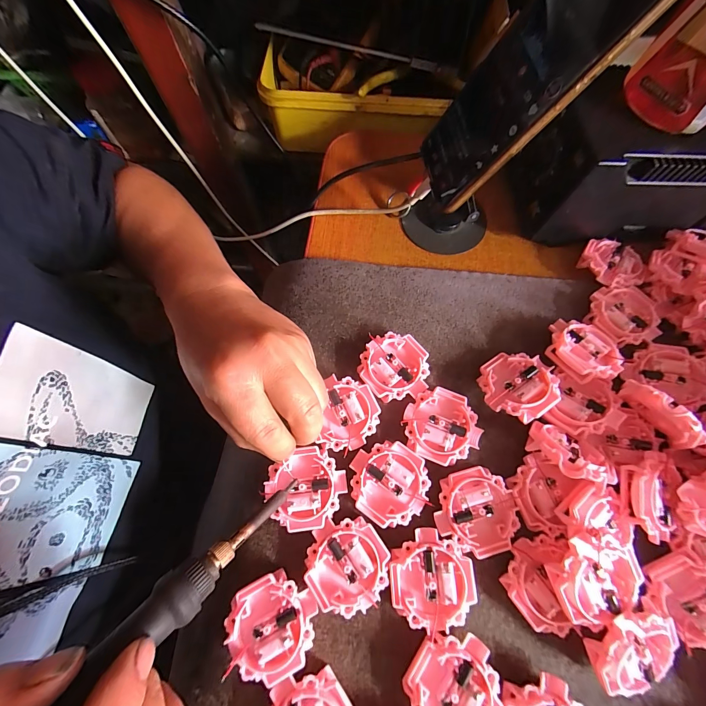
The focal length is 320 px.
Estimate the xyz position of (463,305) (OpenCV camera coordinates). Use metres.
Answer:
(0.097, -0.041, 0.280)

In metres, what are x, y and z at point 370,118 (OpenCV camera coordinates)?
(0.020, -0.274, 0.372)

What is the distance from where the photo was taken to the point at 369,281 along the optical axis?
0.938 feet

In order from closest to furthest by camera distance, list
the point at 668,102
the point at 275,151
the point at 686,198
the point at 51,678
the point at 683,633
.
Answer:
the point at 51,678
the point at 683,633
the point at 668,102
the point at 686,198
the point at 275,151

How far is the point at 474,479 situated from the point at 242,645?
178mm

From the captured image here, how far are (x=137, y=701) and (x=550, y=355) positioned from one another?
29.7cm

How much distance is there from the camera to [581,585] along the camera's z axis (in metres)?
0.18

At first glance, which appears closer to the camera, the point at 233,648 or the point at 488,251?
the point at 233,648

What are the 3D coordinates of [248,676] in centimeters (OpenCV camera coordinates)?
(-6.1, 18.9, 18.6)

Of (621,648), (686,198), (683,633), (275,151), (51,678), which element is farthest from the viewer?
(275,151)

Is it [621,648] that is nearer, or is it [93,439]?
[621,648]

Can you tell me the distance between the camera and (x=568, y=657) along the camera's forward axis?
20.1cm

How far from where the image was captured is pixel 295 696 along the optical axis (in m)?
0.18

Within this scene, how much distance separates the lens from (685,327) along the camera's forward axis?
0.25 metres

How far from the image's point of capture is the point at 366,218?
0.32 metres

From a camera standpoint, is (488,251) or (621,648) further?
(488,251)

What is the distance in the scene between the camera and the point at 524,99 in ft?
0.63

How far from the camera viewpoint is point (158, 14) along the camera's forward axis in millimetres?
285

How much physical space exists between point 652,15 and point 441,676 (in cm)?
36.0

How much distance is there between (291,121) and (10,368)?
372 millimetres

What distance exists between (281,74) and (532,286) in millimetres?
399

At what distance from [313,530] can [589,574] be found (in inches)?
6.52

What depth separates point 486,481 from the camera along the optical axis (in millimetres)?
220
